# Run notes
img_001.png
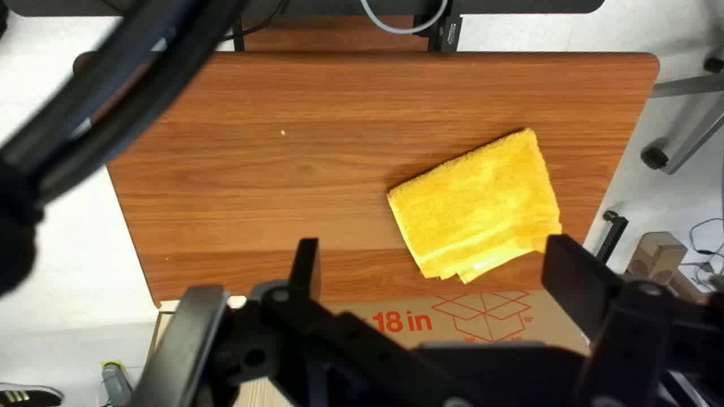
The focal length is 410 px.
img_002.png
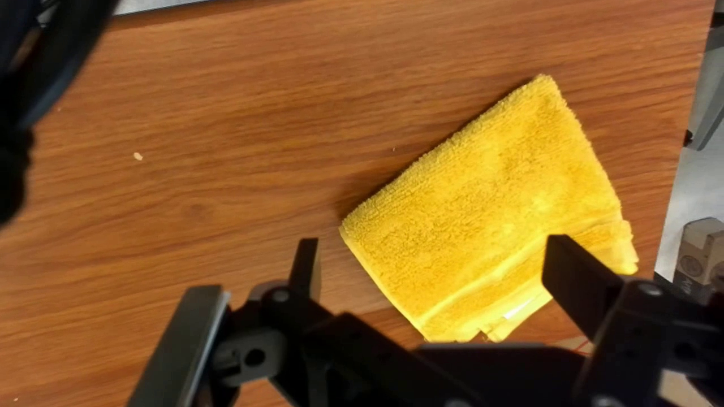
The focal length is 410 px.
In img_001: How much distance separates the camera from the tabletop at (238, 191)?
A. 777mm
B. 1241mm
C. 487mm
C.
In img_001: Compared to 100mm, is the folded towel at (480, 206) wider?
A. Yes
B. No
A.
